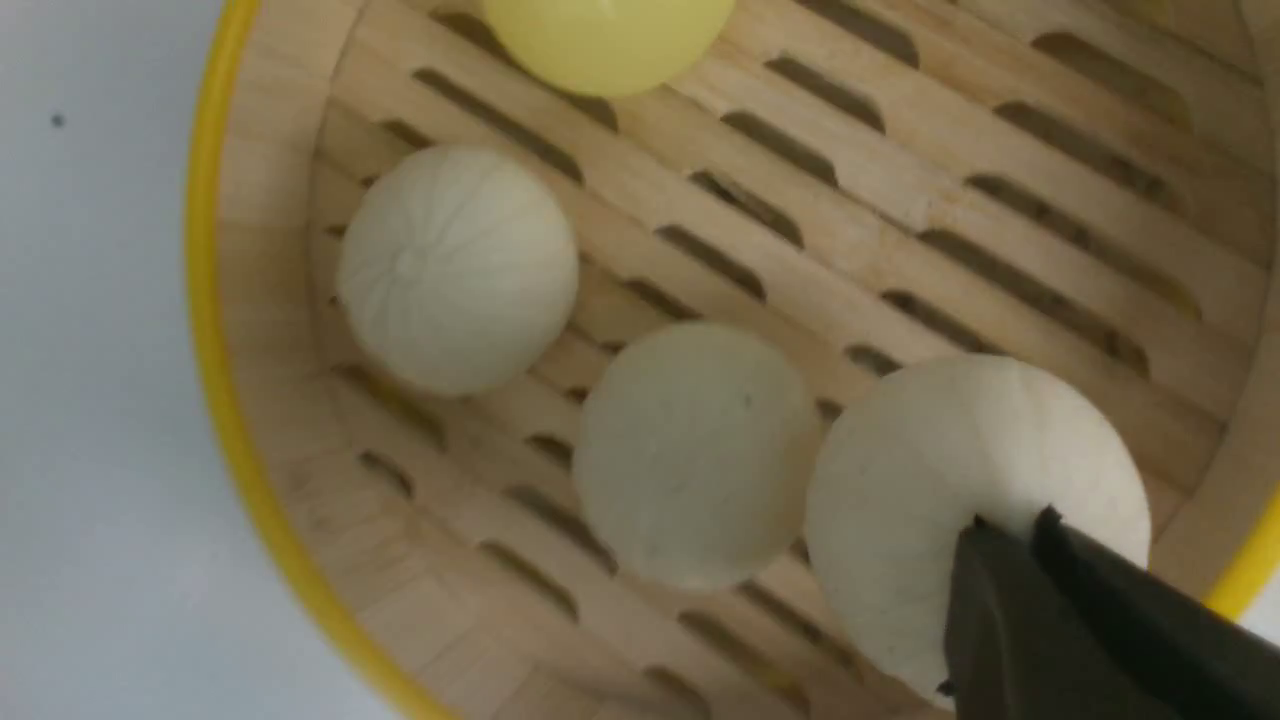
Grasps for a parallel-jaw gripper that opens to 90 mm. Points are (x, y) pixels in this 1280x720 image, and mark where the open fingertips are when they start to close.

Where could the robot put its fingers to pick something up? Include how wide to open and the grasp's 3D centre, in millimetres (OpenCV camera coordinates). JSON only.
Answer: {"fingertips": [[455, 441], [512, 111]], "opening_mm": 76, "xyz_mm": [-40, -22, 208]}

